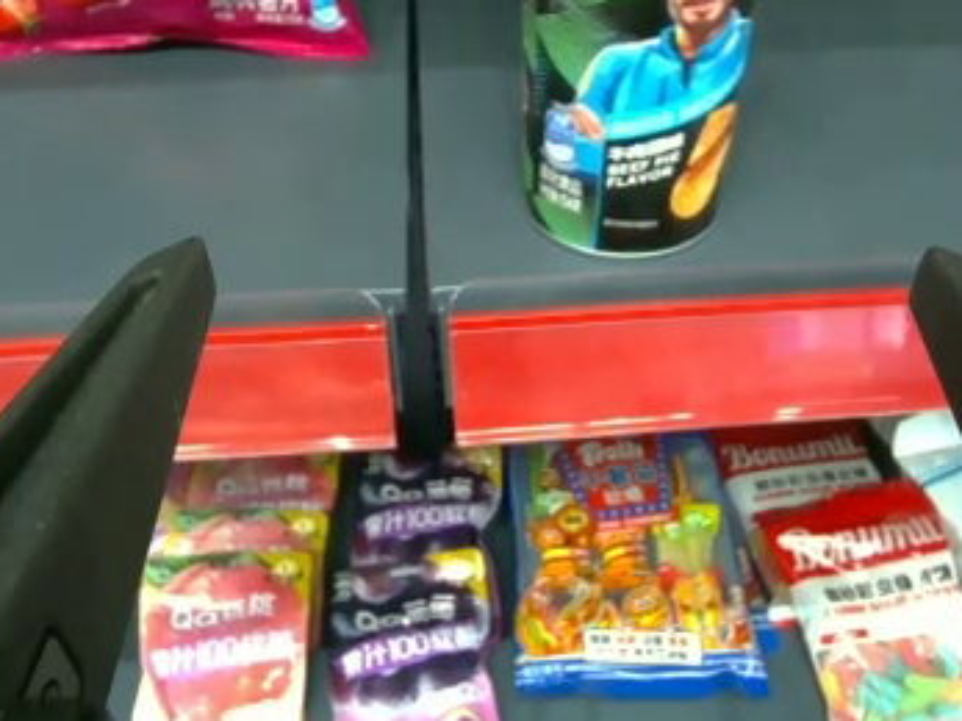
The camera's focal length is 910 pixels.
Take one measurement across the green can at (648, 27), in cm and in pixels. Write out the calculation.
Real span ~ 5.9 cm
Edges: (526, 26), (751, 28)
Span in the image = sqrt((751 - 526)**2 + (28 - 26)**2) = 225 px
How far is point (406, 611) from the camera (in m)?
0.614
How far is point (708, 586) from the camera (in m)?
0.611
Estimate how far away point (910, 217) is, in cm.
29.3
